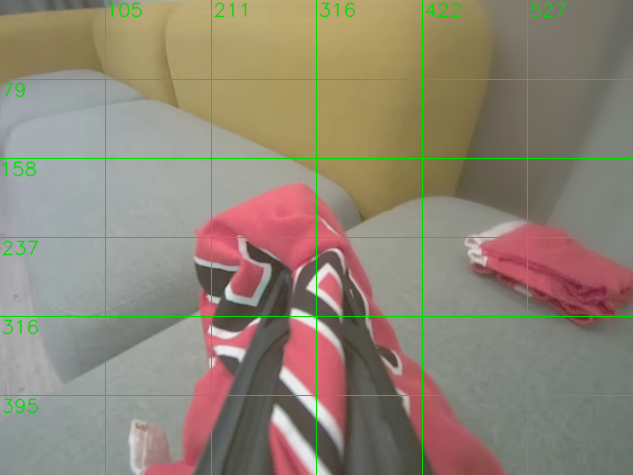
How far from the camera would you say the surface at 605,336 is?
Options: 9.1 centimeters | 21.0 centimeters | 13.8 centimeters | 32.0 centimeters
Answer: 32.0 centimeters
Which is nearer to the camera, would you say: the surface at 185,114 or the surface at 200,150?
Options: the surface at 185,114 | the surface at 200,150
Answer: the surface at 200,150
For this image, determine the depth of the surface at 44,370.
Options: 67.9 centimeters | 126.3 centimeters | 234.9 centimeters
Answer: 67.9 centimeters
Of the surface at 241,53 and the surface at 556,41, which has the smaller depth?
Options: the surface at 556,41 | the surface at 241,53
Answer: the surface at 556,41
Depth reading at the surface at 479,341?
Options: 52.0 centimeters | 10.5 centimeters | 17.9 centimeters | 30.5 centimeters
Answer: 30.5 centimeters
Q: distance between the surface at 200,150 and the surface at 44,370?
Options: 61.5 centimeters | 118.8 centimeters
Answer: 61.5 centimeters
